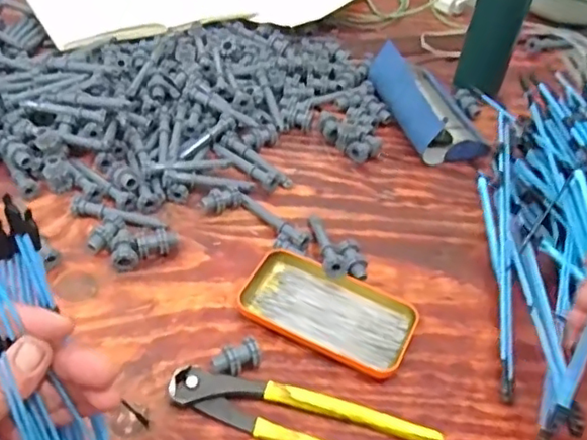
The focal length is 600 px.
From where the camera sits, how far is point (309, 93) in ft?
2.49

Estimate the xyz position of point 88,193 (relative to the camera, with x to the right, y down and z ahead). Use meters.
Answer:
(-0.208, -0.027, 0.607)

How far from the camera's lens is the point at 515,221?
604 millimetres

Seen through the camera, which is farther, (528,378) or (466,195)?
(466,195)

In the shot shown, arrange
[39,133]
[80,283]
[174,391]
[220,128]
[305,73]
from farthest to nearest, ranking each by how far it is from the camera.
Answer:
[305,73] → [220,128] → [39,133] → [80,283] → [174,391]

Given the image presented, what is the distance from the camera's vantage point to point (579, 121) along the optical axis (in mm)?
597

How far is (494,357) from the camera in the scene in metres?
0.52

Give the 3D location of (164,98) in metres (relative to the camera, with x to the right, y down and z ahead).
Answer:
(-0.153, -0.144, 0.709)

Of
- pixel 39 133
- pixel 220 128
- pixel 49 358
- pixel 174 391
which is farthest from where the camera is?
pixel 220 128

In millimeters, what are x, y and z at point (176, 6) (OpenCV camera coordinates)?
(-185, -336, 945)

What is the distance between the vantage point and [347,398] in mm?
478

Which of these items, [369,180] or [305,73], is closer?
[369,180]

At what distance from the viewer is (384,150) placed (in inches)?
27.37

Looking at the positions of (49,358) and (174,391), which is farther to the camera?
(174,391)

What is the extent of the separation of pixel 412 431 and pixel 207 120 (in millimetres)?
403

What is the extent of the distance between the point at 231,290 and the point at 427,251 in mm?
201

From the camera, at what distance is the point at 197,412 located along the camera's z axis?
1.512 feet

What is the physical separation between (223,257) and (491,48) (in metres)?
0.43

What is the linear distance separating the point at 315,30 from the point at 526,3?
11.59 inches

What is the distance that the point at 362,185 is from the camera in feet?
2.18

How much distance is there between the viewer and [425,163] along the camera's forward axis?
695 mm

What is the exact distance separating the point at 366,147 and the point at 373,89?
12.4cm

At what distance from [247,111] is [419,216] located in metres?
0.23
